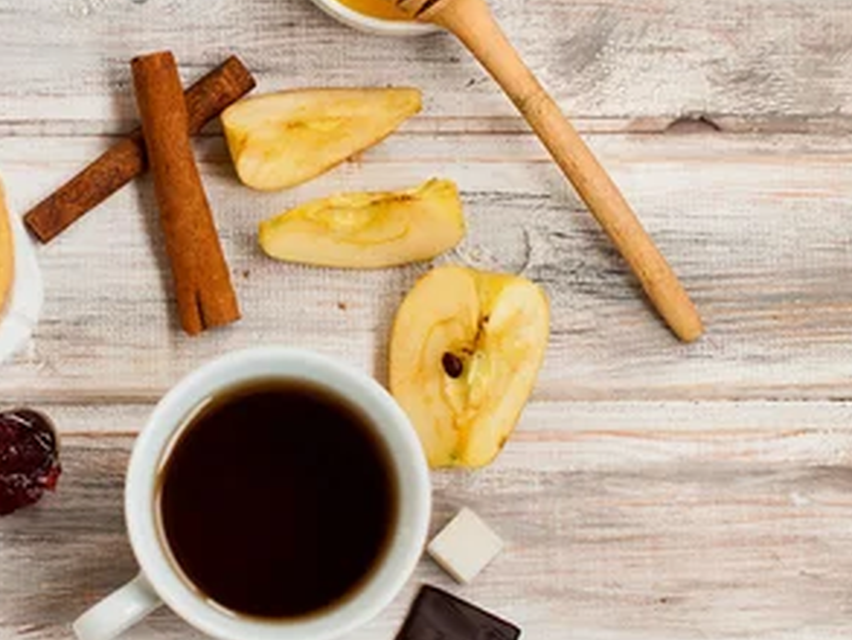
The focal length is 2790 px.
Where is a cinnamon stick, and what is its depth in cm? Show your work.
Location: (181, 199)
Edges: (146, 53), (213, 327)
Apparent size = sqrt((213 - 146)^2 + (327 - 53)^2) = 282 px
Real size ≈ 8.5 cm
Depth = focal length * real size / apparent size = 2790 * 8.5 / 282 = 84.1 cm
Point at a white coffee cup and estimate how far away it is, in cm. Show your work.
Location: (155, 545)
Edges: (74, 629), (405, 417)
Apparent size = sqrt((405 - 74)^2 + (629 - 417)^2) = 393 px
Real size ≈ 11.4 cm
Depth = focal length * real size / apparent size = 2790 * 11.4 / 393 = 80.9 cm
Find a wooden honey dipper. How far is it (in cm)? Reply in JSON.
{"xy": [460, 10], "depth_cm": 84.2}
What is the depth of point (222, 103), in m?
0.856
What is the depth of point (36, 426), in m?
0.844
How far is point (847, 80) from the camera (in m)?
0.885
